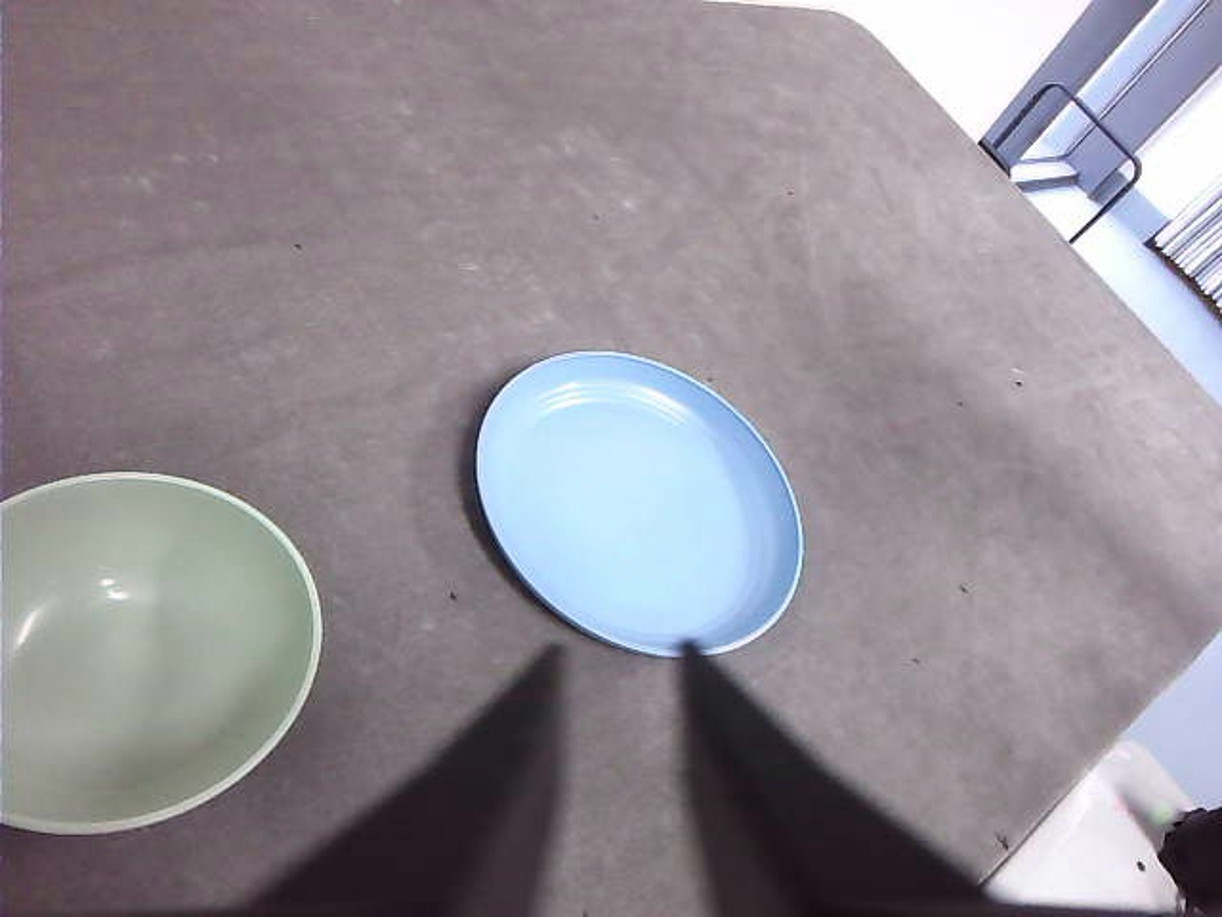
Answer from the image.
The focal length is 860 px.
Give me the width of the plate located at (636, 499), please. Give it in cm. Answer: 20.0 centimetres
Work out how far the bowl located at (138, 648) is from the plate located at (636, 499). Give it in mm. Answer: 259 millimetres
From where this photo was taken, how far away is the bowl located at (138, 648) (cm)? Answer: 36.4 centimetres
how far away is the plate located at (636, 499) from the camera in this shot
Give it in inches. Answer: 19.9 inches
